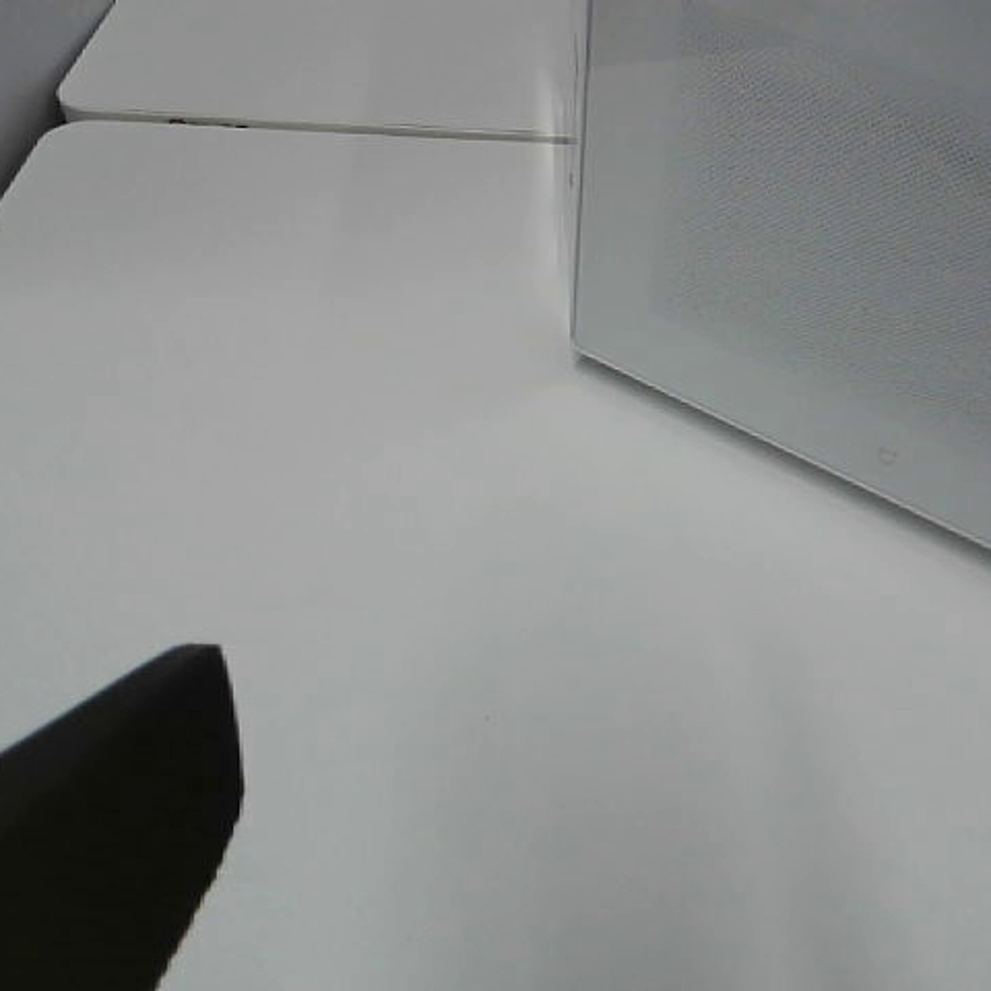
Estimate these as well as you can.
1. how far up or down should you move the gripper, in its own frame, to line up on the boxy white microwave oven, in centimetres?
up by 1.0
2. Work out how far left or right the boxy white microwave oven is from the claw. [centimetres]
right by 11.9
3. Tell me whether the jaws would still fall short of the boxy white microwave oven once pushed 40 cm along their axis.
no
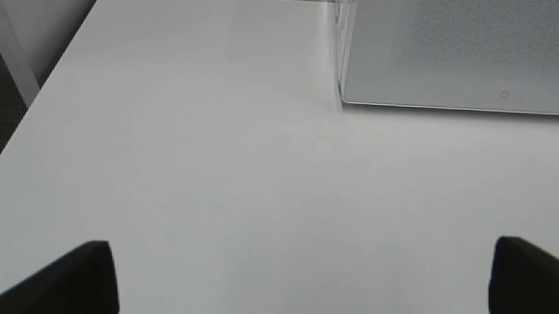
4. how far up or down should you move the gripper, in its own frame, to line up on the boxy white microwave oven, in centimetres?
up by 2.4
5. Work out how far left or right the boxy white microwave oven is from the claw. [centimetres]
right by 18.0
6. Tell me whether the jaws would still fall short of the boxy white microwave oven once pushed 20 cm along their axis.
yes
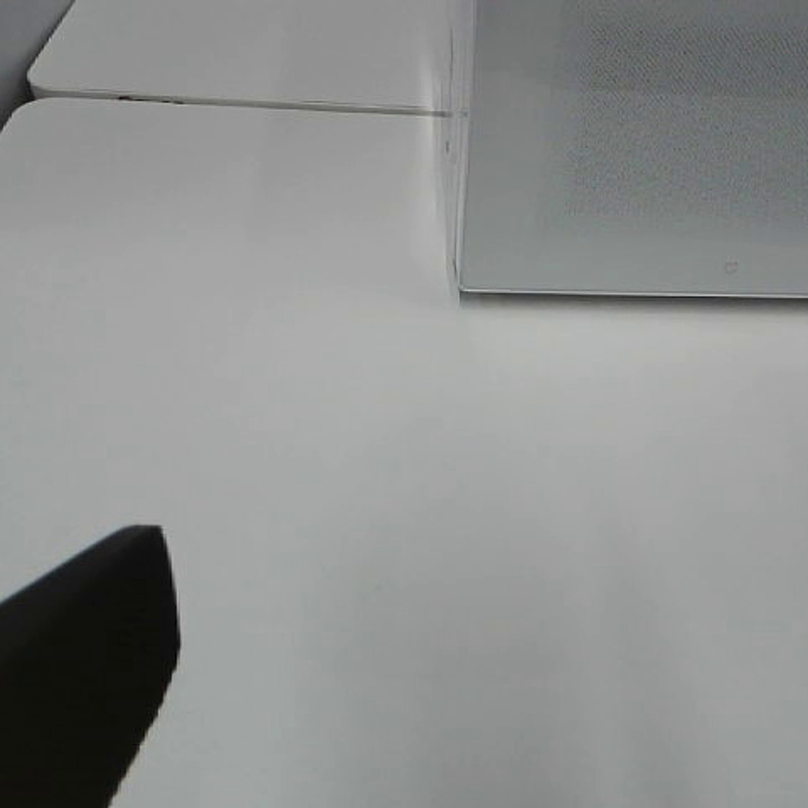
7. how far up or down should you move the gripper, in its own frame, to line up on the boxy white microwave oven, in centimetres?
up by 2.5
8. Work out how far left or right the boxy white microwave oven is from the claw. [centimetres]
right by 8.0
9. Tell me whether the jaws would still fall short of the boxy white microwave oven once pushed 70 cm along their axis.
no
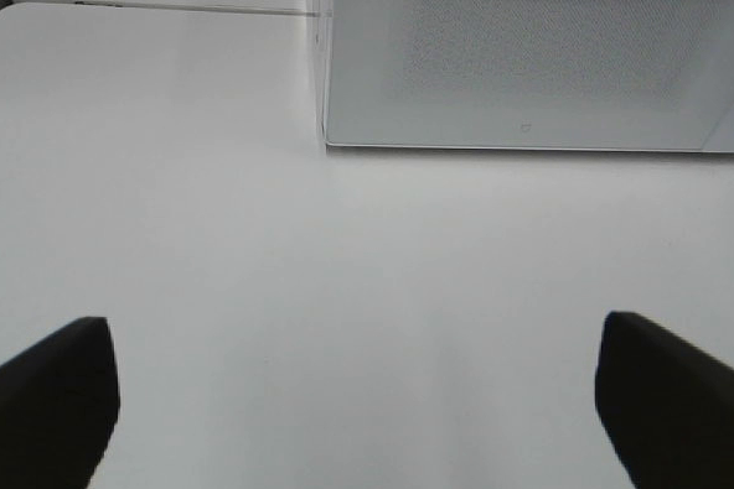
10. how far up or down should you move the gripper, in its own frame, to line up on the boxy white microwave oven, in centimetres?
up by 2.5
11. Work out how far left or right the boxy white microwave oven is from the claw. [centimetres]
right by 8.0
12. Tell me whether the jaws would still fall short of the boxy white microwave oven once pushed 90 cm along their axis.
no
